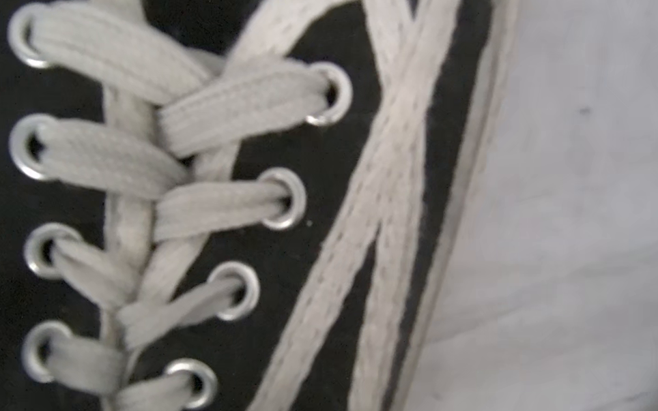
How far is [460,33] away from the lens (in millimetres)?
71

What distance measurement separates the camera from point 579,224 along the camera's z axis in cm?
10.9

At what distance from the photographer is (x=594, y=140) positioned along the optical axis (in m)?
0.108

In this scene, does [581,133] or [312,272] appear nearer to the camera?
[312,272]

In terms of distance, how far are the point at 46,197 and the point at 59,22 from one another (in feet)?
0.072

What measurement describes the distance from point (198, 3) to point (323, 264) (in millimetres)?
39

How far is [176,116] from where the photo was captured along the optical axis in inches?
2.55

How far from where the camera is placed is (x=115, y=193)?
6.4cm

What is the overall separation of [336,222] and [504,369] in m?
0.070

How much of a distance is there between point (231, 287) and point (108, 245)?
0.060 feet

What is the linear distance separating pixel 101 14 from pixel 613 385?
12.8 cm

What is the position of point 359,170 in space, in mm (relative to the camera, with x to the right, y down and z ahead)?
(4, -5, 68)

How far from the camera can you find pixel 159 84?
0.211ft

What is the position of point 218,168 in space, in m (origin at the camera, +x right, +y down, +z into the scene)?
(-0.016, -0.005, 0.066)

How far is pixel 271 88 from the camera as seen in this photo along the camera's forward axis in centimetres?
6.6

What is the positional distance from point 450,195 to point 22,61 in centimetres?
6.4

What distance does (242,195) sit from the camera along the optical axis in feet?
0.213

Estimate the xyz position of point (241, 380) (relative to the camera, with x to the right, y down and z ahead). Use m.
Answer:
(-0.013, 0.024, 0.065)

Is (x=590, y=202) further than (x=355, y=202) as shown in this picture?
Yes

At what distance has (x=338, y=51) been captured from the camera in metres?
0.069
